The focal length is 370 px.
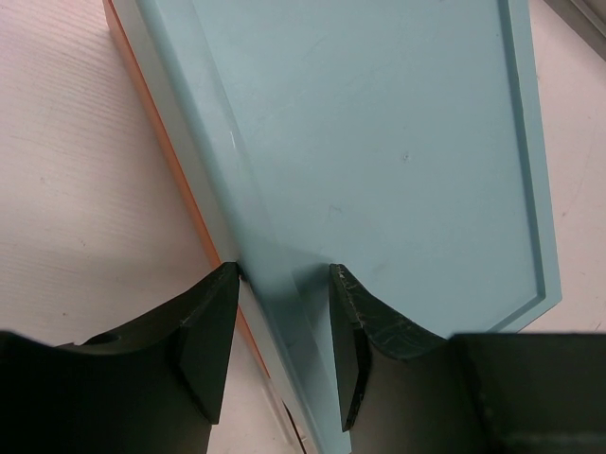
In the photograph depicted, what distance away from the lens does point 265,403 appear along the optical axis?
0.315m

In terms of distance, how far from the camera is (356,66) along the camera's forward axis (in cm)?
13.9

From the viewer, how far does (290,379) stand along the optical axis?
147 mm

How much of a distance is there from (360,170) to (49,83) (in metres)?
0.198

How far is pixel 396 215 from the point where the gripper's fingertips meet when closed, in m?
0.054

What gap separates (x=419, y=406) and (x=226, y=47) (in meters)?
0.113

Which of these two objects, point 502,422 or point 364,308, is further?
point 364,308

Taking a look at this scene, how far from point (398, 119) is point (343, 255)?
0.059 metres

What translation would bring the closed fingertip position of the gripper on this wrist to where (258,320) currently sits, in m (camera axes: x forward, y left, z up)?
(0.005, 0.010, -0.020)

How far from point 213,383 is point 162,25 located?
109 mm

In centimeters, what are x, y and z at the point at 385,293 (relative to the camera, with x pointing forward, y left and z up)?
(16.1, -3.9, -2.7)

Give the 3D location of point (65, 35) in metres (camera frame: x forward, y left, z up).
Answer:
(0.219, 0.137, 0.116)

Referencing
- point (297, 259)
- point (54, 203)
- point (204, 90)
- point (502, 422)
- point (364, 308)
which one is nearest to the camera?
point (502, 422)

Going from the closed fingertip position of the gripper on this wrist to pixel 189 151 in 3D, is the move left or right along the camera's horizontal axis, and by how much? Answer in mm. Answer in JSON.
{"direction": "left", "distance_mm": 32}

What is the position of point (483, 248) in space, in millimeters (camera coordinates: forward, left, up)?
(180, -91, -9)

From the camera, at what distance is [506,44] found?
0.164 meters

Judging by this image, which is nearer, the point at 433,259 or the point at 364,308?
the point at 364,308

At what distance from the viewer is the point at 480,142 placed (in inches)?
6.62

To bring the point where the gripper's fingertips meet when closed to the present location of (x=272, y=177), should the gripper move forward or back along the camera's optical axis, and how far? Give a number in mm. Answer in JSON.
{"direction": "back", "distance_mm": 18}

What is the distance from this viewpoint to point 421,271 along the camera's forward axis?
6.59 inches

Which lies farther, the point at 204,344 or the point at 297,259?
the point at 297,259

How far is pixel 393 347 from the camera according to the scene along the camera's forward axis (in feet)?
0.216

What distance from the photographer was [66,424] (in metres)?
0.049

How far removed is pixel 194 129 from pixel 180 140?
0.093 feet

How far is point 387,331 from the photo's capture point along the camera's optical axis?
0.261ft

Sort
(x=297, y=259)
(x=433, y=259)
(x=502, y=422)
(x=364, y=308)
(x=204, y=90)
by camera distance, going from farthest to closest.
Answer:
1. (x=433, y=259)
2. (x=297, y=259)
3. (x=204, y=90)
4. (x=364, y=308)
5. (x=502, y=422)

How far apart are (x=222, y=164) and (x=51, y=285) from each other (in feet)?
0.607
